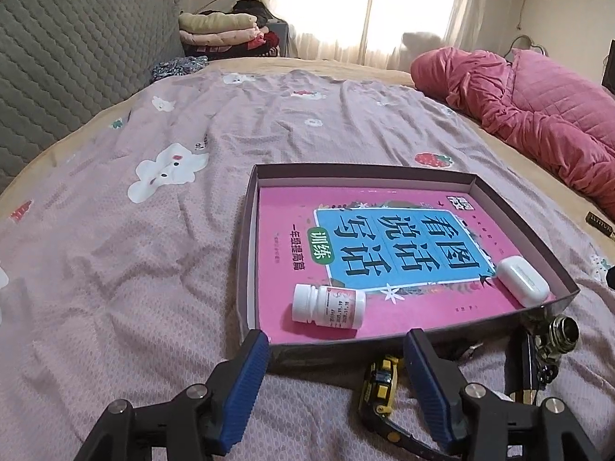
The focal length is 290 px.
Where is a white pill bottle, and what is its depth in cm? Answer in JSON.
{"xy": [328, 304], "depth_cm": 17.8}
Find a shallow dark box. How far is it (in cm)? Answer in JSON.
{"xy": [518, 228], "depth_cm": 29.5}
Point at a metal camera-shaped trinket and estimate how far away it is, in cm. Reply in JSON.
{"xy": [559, 336], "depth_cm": 18.9}
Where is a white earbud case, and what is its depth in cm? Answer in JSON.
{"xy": [524, 281], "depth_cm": 22.4}
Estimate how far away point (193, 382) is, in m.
0.14
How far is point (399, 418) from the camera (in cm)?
15.9
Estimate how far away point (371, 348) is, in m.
0.16
